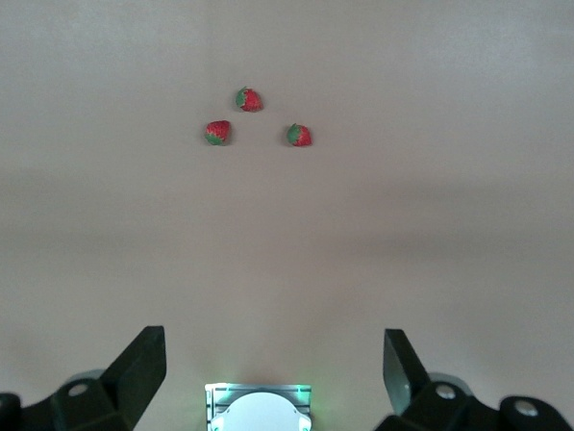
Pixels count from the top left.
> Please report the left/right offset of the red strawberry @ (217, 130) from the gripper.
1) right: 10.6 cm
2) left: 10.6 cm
2) left: 10.6 cm
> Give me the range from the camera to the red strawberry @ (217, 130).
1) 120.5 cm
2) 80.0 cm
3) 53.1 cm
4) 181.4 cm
3) 53.1 cm
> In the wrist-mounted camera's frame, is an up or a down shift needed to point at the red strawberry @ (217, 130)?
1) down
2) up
2) up
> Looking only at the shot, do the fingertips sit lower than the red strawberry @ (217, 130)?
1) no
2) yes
2) yes
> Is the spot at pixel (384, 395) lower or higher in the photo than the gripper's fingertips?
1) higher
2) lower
2) lower
